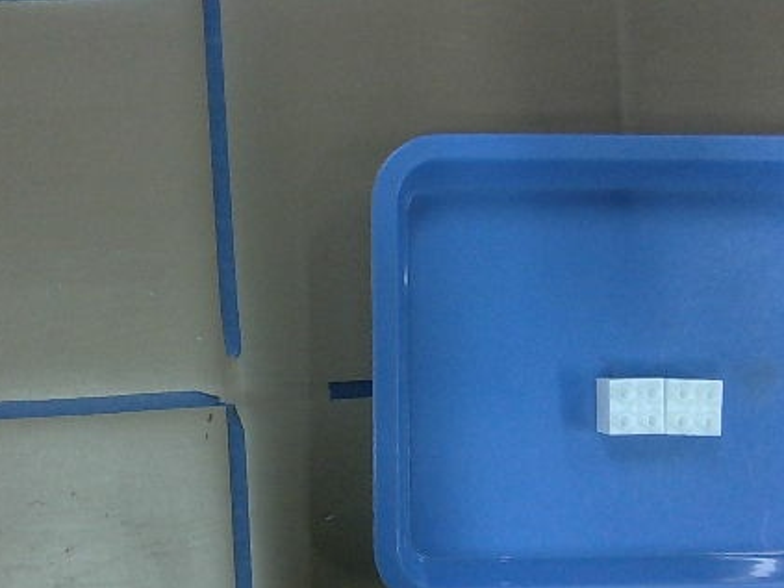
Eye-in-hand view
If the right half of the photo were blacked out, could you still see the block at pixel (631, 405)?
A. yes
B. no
B.
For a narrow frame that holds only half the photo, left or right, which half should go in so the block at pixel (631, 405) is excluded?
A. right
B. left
B.
